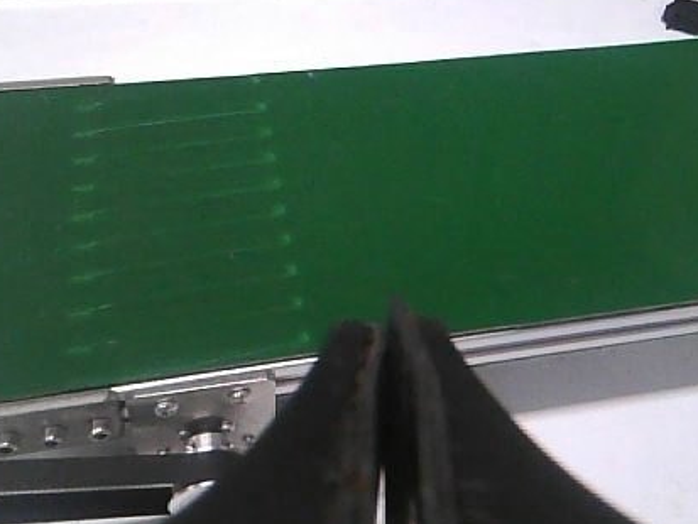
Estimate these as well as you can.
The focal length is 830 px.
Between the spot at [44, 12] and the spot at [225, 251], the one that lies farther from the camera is the spot at [44, 12].
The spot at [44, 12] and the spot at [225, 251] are 270 millimetres apart.
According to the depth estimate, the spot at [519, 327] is 306 millimetres from the camera.
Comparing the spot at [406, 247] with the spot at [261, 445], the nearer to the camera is the spot at [261, 445].
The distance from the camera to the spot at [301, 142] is 353 millimetres.
